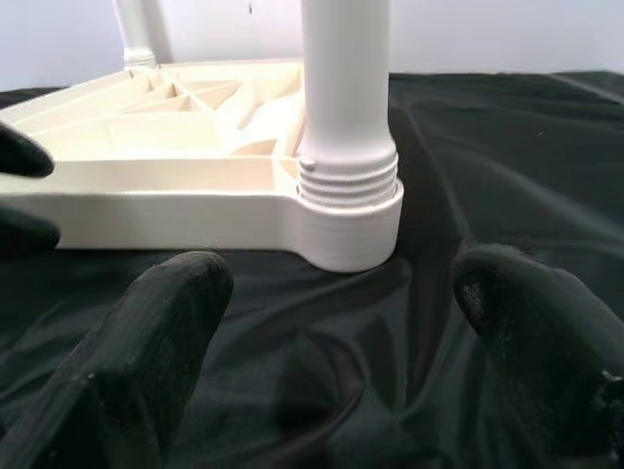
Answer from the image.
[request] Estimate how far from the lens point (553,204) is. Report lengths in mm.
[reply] 252 mm
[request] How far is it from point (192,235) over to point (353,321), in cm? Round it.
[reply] 11 cm
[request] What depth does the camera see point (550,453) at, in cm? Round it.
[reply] 7 cm
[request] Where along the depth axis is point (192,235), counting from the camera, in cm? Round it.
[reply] 23 cm
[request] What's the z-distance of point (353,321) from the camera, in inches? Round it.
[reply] 7 in
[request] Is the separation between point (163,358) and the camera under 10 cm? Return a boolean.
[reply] true
